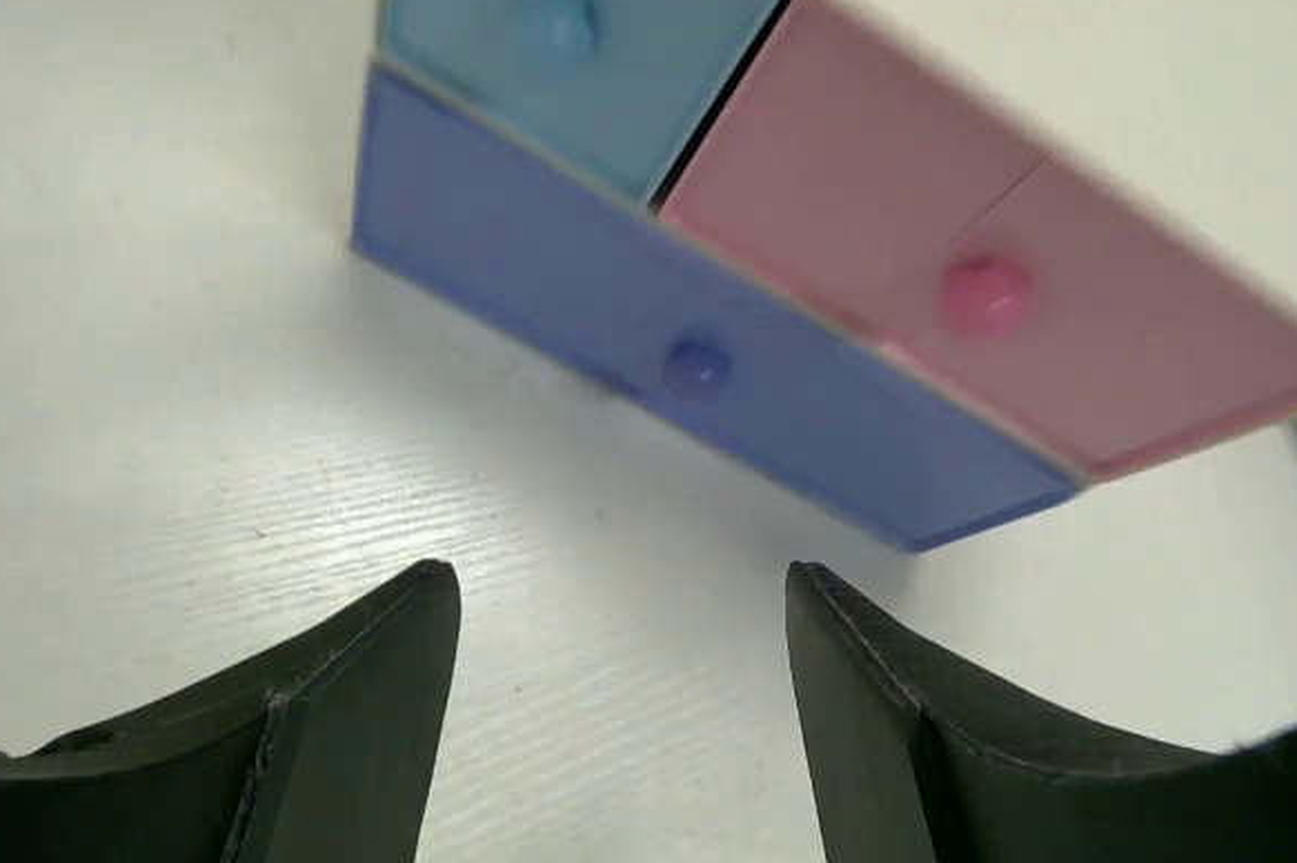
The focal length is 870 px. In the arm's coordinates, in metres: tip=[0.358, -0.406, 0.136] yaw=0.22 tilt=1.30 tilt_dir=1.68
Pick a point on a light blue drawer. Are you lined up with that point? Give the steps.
Light blue drawer: pixel (548, 27)
Going straight down, the gripper lands at: (478, 685)
Error right in the image ≈ -0.021 m (measured in the arm's xy plane; from this camera angle, the point appears right of the landing spot)
Error up in the image ≈ 0.106 m
Image right, in the arm's axes = (cos(yaw), sin(yaw)) = (cos(0.22), sin(0.22)) = (0.976, 0.218)
Image up, in the arm's axes = (-sin(yaw), cos(yaw)) = (-0.218, 0.976)
Move = error right * image right + error up * image up = -0.021 * (0.976, 0.218) + 0.106 * (-0.218, 0.976) = (-0.044, 0.099) m
Goal = tip + move = (0.358, -0.406) + (-0.044, 0.099) = (0.314, -0.307) m
Length of the move = sqrt((-0.044)^2 + 0.099^2) = 0.108 m
Lined up (within 0.02 m)? 0.108 >= 0.02, so no
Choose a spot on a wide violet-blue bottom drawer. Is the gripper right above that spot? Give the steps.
Wide violet-blue bottom drawer: pixel (692, 361)
Going straight down, the gripper lands at: (478, 685)
Error right in the image ≈ 0.045 m
Error up in the image ≈ 0.088 m
Image right, in the arm's axes = (cos(yaw), sin(yaw)) = (cos(0.22), sin(0.22)) = (0.976, 0.218)
Image up, in the arm's axes = (-sin(yaw), cos(yaw)) = (-0.218, 0.976)
Move = error right * image right + error up * image up = 0.045 * (0.976, 0.218) + 0.088 * (-0.218, 0.976) = (0.025, 0.096) m
Goal = tip + move = (0.358, -0.406) + (0.025, 0.096) = (0.383, -0.310) m
Length of the move = sqrt(0.025^2 + 0.096^2) = 0.099 m
Lined up (within 0.02 m)? 0.099 >= 0.02, so no
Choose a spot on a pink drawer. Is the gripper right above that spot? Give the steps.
Pink drawer: pixel (982, 294)
Going straight down, the gripper lands at: (478, 685)
Error right in the image ≈ 0.079 m
Error up in the image ≈ 0.069 m
Image right, in the arm's axes = (cos(yaw), sin(yaw)) = (cos(0.22), sin(0.22)) = (0.976, 0.218)
Image up, in the arm's axes = (-sin(yaw), cos(yaw)) = (-0.218, 0.976)
Move = error right * image right + error up * image up = 0.079 * (0.976, 0.218) + 0.069 * (-0.218, 0.976) = (0.062, 0.085) m
Goal = tip + move = (0.358, -0.406) + (0.062, 0.085) = (0.420, -0.321) m
Length of the move = sqrt(0.062^2 + 0.085^2) = 0.105 m
Lined up (within 0.02 m)? 0.105 >= 0.02, so no
